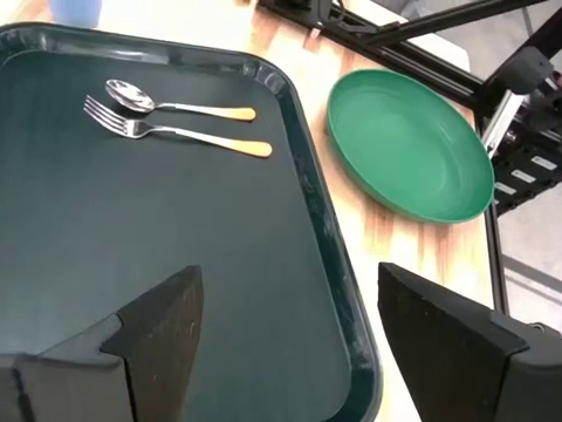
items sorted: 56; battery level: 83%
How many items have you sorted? I have sorted 56 items.
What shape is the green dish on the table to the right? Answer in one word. Round
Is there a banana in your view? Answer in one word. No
Between the surface at (527, 216) and the surface at (283, 118), what's the distance (millimetres)? ~2233 millimetres.
what is distance of the surface at (89, 156) to the camera
Give it in millimetres. ~365 millimetres.
Find the distance between the spoon at pixel (175, 106) and the fork at pixel (180, 133). Give it in millimetres. ~43 millimetres.
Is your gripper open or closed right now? My gripper is open.
